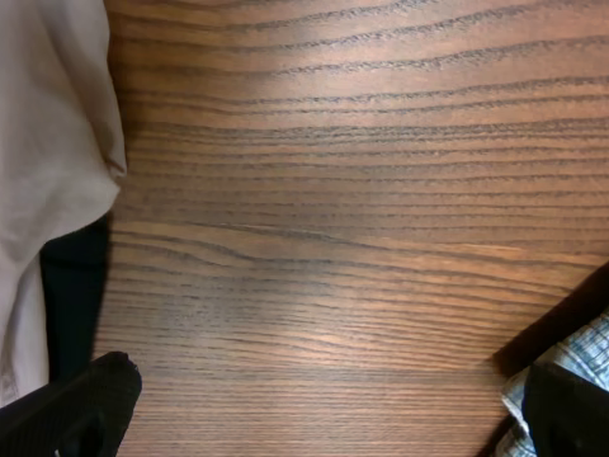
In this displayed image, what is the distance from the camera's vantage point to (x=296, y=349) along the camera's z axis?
200 mm

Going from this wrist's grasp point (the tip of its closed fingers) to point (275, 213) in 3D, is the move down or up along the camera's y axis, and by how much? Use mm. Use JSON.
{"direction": "up", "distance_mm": 40}

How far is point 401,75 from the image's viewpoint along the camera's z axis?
0.158m

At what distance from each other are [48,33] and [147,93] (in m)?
0.035

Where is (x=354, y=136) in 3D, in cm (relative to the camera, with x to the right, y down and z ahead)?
(2.0, -3.7, 16.5)

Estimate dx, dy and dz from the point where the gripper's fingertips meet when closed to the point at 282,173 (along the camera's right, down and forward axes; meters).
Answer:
(-0.014, -0.056, 0.073)

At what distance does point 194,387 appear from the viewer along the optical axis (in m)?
0.202

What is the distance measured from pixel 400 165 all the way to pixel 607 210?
10.8cm

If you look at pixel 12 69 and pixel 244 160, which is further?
pixel 244 160

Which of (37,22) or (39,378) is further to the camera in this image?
(39,378)

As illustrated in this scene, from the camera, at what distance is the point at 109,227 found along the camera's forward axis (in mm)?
169

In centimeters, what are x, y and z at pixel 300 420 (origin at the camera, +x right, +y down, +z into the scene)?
(-0.2, 10.1, 21.7)

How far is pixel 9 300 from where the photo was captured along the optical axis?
138 millimetres

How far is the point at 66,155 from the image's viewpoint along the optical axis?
5.00 inches

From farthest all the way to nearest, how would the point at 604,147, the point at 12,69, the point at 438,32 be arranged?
the point at 604,147 > the point at 438,32 > the point at 12,69

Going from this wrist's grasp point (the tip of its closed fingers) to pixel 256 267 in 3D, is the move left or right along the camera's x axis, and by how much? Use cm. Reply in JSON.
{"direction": "left", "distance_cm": 2.6}

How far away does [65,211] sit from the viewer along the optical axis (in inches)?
5.29

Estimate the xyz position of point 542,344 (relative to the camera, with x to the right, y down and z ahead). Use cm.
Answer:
(12.9, 6.3, 21.5)

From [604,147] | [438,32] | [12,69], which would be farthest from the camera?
[604,147]

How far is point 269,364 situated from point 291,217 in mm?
77

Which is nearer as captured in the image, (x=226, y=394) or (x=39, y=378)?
(x=39, y=378)

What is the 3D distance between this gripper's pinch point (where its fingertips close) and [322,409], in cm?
13.5

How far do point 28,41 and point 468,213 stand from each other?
17.0 cm

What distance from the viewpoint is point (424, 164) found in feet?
0.564

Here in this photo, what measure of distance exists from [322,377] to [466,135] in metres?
0.134

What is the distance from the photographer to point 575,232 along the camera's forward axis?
0.626 feet

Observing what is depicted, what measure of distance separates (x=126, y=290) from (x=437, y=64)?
158 millimetres
